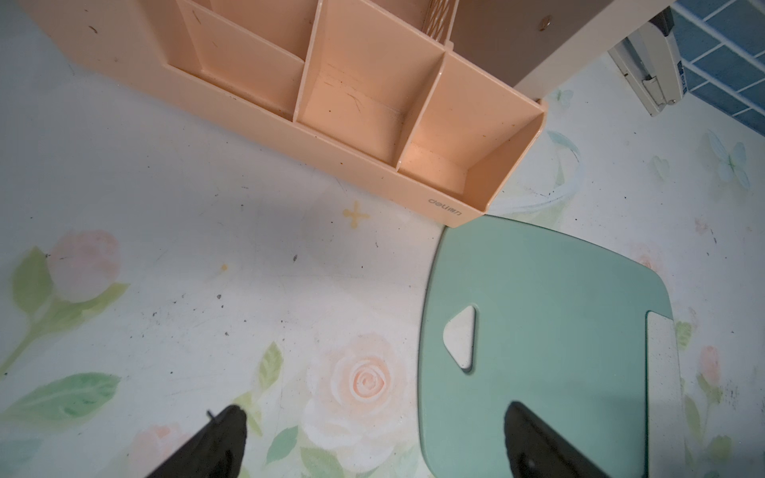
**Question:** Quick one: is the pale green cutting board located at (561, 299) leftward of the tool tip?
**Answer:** no

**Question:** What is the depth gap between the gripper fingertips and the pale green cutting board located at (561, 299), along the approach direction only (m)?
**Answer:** About 0.178 meters.

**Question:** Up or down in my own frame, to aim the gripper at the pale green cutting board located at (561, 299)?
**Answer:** Down.

